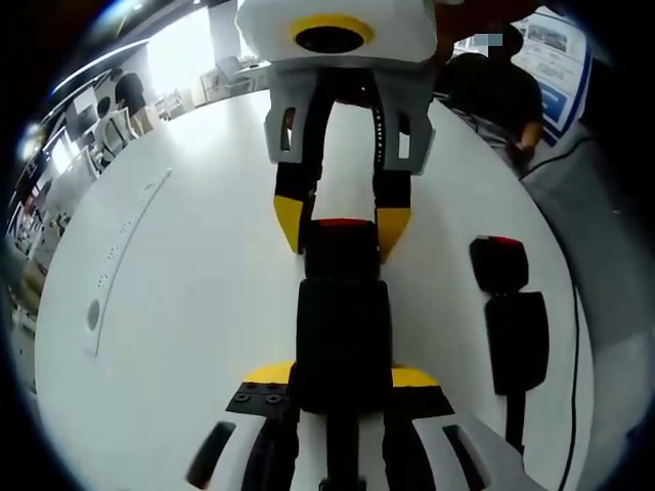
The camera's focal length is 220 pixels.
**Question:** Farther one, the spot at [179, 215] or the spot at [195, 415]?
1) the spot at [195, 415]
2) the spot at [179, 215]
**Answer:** 2) the spot at [179, 215]

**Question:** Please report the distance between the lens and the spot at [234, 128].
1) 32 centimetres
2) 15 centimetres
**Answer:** 1) 32 centimetres

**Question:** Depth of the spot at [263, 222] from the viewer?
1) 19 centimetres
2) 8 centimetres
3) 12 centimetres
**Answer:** 1) 19 centimetres

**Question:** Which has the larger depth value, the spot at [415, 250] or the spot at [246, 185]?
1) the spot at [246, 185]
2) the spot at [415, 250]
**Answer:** 1) the spot at [246, 185]

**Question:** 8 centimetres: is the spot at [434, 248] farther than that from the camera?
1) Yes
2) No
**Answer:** 1) Yes

